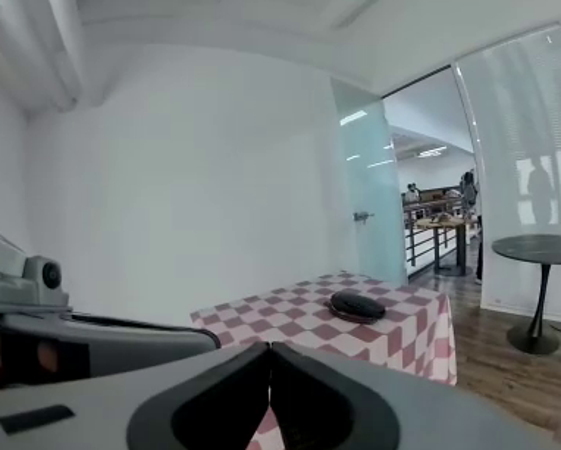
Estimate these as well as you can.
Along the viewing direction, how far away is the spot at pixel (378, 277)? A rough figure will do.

216 centimeters from the camera.

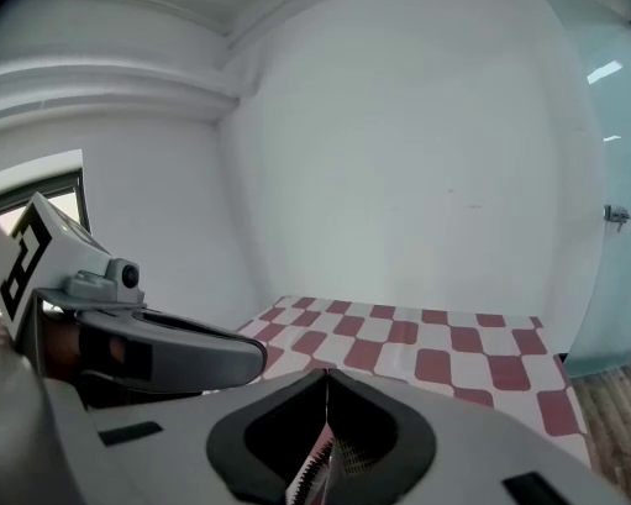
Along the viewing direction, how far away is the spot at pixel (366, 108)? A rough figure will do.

84 centimeters from the camera.

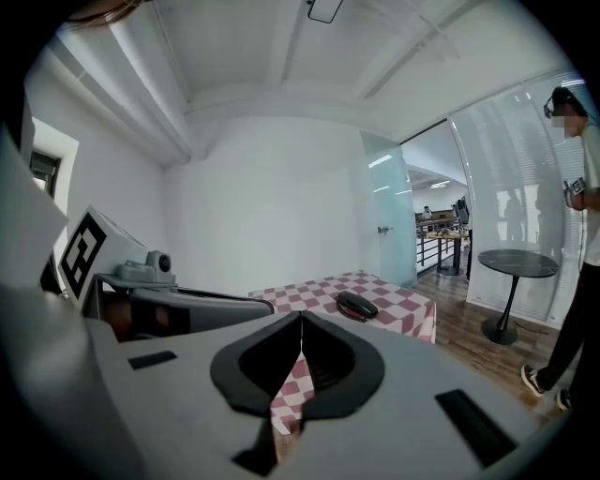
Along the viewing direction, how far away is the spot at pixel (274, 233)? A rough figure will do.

142 centimeters from the camera.

